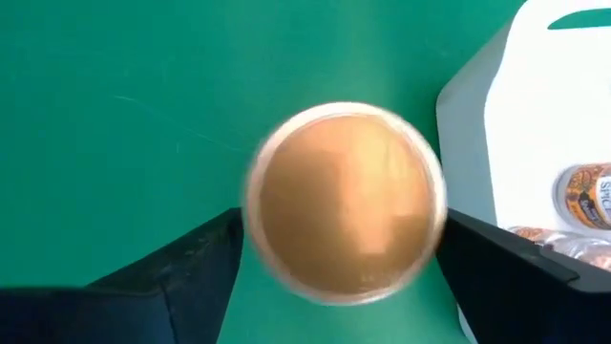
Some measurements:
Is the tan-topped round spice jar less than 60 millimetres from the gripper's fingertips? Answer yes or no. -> Yes.
